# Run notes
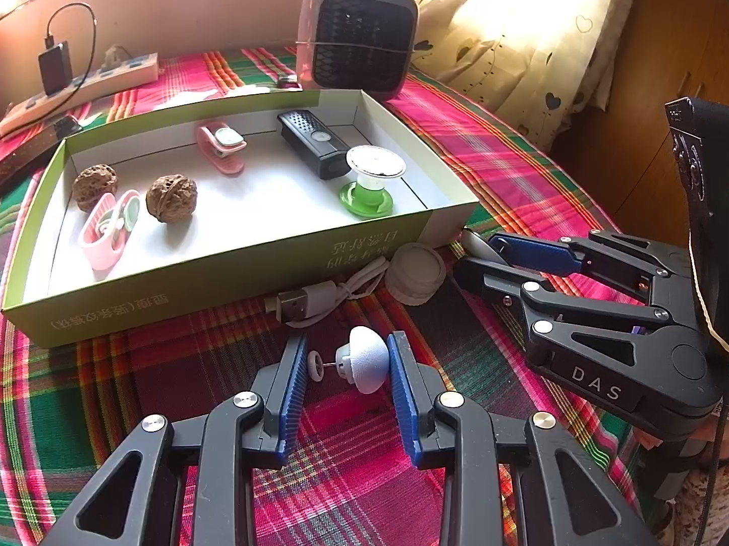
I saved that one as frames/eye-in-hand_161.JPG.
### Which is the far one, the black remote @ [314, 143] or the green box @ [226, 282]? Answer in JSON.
{"estimate": "black remote"}

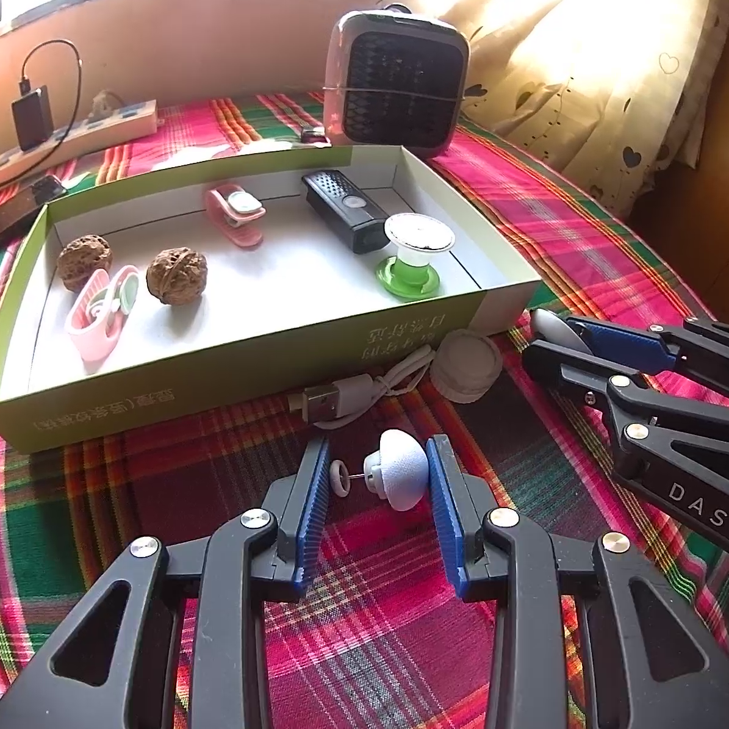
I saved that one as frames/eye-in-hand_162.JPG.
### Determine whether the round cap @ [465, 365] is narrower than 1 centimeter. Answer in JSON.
{"estimate": false}

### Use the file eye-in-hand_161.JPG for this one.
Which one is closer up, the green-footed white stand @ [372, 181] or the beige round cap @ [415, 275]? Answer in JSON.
{"estimate": "beige round cap"}

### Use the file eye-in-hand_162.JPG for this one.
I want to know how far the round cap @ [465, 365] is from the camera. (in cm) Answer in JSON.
{"estimate_cm": 14.7}

